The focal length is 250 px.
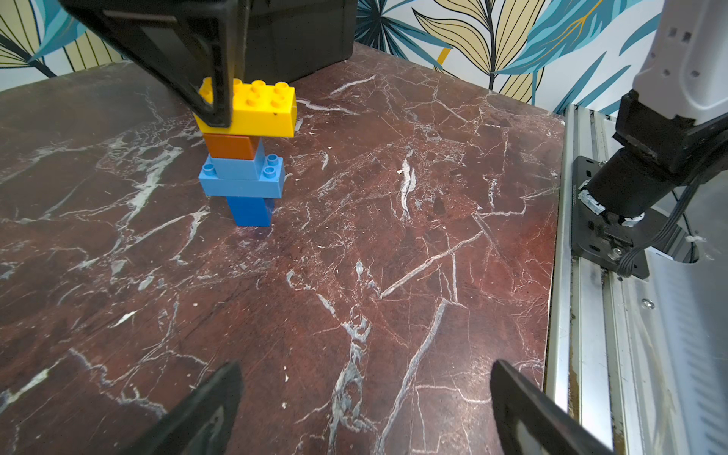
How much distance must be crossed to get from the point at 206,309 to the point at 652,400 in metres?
0.355

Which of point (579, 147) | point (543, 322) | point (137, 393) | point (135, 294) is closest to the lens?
point (137, 393)

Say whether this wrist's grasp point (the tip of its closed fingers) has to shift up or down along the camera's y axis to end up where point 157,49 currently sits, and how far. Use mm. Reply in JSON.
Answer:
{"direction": "up", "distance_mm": 136}

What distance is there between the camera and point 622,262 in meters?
0.273

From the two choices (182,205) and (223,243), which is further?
(182,205)

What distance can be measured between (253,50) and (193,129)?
0.135m

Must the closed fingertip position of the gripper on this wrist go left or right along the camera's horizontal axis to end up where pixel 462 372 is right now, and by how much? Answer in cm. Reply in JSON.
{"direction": "right", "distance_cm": 7.6}

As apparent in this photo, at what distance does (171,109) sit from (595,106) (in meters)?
0.772

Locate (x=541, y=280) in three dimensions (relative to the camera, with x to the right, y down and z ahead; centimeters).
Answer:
(18.0, 5.2, 25.8)

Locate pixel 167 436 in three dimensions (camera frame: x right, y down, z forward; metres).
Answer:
(-0.047, 0.048, 0.061)

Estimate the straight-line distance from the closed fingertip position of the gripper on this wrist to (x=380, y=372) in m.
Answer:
0.110

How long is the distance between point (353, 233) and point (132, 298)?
19.0 cm

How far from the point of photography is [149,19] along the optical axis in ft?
0.360

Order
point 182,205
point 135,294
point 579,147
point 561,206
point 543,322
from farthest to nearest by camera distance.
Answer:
1. point 579,147
2. point 561,206
3. point 182,205
4. point 543,322
5. point 135,294

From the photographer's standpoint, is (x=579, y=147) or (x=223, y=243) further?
(x=579, y=147)

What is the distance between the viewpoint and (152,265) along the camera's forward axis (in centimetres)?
22.1

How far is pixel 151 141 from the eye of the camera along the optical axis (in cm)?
31.7

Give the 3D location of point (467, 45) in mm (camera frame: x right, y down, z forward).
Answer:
(231, -374, 566)

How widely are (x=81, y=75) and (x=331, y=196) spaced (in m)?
0.445

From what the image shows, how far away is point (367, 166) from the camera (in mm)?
336

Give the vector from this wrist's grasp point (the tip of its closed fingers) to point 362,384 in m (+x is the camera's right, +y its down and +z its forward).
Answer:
(-0.001, 0.057, 0.089)

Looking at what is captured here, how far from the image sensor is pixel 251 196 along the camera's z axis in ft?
0.738

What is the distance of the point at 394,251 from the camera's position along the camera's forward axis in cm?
25.9

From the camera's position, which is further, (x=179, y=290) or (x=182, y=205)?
(x=182, y=205)

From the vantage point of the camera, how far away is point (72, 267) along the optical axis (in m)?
0.211

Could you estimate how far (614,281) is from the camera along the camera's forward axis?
0.874ft

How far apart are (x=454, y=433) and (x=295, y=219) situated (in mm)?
214
